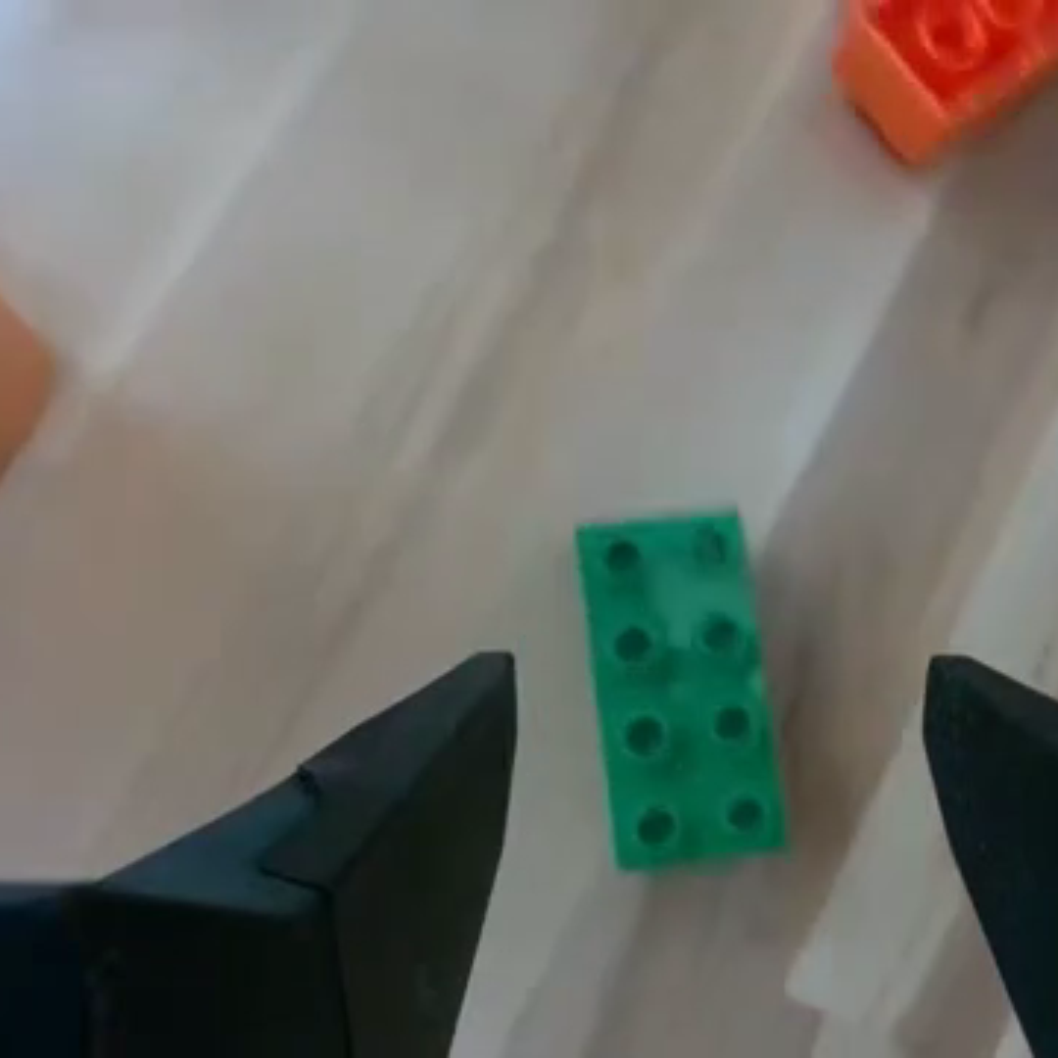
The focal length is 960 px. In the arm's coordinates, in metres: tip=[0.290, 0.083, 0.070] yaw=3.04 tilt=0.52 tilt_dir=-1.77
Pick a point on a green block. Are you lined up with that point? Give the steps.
Green block: pixel (686, 721)
Spot straight below the gripper: (687, 704)
Error right in the picture ≈ 0.000 m
Error up in the picture ≈ -0.003 m
Picture right, in the arm's axes = (cos(yaw), sin(yaw)) = (cos(3.04), sin(3.04)) = (-0.995, 0.101)
Picture up, in the arm's axes = (-sin(yaw), cos(yaw)) = (-0.101, -0.995)
Move = error right · picture right + error up · picture up = 0.000 · (-0.995, 0.101) + (-0.003) · (-0.101, -0.995) = (0.000, 0.003) m
Goal = tip + move = (0.290, 0.083) + (0.000, 0.003) = (0.290, 0.086) m
Length of the move = √(0.000² + 0.003²) = 0.003 m
Lined up (within 0.02 m)? 0.003 < 0.02, so yes
